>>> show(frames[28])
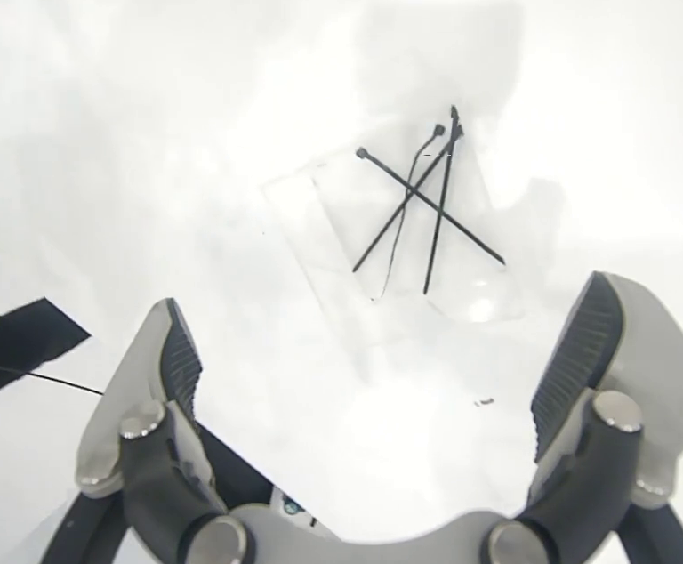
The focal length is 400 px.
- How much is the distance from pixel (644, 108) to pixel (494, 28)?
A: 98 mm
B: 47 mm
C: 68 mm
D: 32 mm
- C
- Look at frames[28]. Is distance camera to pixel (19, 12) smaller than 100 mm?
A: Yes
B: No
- B
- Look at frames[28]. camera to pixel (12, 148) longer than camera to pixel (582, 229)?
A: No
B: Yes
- B
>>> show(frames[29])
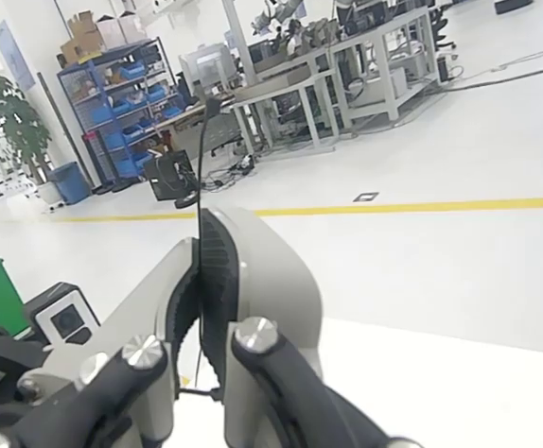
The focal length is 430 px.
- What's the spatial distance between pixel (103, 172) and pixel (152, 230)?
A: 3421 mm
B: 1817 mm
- B
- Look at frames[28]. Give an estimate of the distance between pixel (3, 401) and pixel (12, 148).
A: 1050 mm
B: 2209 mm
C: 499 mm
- B
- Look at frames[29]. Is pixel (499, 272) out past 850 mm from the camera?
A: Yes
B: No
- A
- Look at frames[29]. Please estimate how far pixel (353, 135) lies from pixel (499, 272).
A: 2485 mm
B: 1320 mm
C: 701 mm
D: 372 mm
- A
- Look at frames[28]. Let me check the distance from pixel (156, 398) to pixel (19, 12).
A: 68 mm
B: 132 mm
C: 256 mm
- C
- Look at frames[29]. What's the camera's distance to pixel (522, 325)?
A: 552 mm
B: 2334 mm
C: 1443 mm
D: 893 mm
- C
